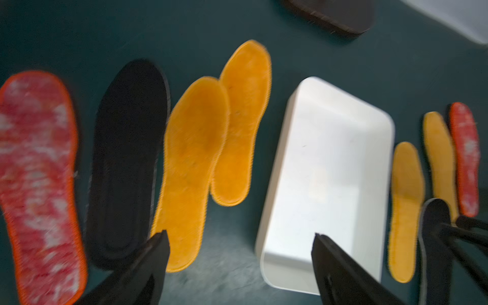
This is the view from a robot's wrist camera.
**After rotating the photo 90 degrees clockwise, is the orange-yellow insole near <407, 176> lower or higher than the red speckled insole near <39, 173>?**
Lower

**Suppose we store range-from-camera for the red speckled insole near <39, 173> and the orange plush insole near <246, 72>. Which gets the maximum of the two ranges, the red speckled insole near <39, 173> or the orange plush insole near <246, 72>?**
The orange plush insole

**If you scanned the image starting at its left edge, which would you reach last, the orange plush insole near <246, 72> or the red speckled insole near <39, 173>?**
The orange plush insole

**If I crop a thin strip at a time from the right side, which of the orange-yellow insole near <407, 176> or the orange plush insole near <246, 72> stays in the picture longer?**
The orange plush insole

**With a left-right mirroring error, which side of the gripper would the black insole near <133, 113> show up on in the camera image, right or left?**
Right

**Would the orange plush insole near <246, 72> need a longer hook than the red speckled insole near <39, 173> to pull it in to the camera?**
Yes

